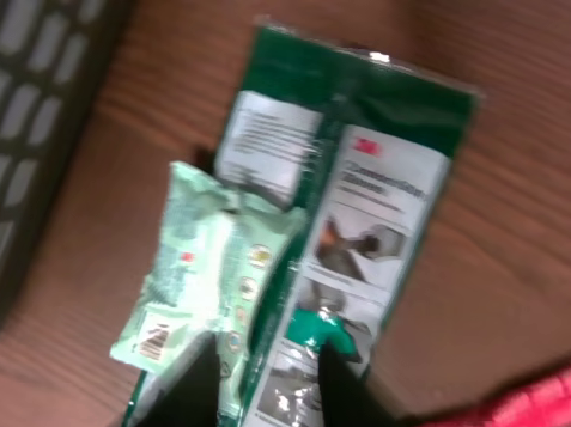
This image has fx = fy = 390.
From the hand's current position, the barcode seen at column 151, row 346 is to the left.
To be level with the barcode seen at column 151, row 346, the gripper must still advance ten centimetres.
